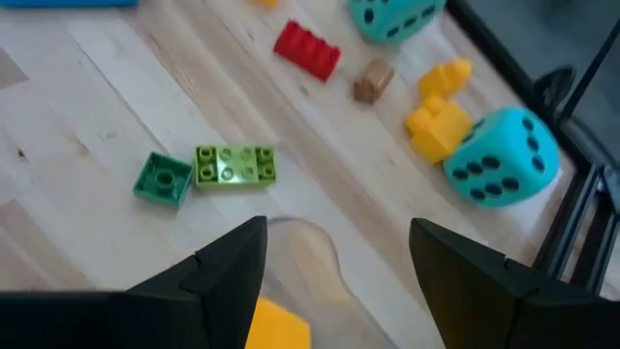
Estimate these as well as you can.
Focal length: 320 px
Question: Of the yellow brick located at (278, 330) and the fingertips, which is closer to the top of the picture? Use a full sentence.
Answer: The fingertips are closer to the top edge than the yellow brick located at (278, 330).

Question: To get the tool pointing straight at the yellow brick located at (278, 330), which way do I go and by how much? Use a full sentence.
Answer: Pointing the fingers straight at the yellow brick located at (278, 330) calls for a shift of 0.032 m left and 0.115 m down.

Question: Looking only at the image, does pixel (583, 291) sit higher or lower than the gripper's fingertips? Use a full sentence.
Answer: In the image, pixel (583, 291) appears lower than the gripper's fingertips.

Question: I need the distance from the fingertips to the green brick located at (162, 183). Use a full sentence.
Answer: The green brick located at (162, 183) is located 0.167 m from the end effector's fingertips.

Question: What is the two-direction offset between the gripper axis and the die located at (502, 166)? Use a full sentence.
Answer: In the gripper frame, pointing the fingers straight at the die located at (502, 166) calls for a shift of 0.174 m right and 0.042 m down.

